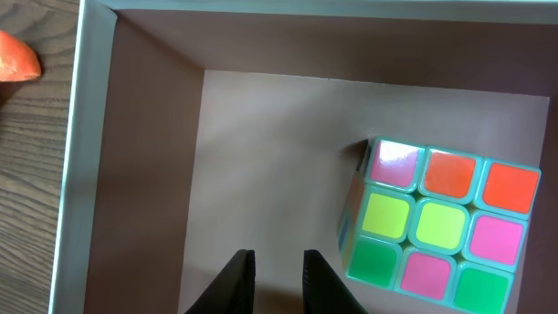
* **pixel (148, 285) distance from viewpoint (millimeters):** 152
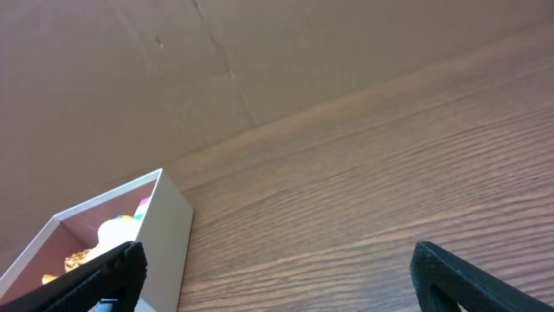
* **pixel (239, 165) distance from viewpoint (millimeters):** 527
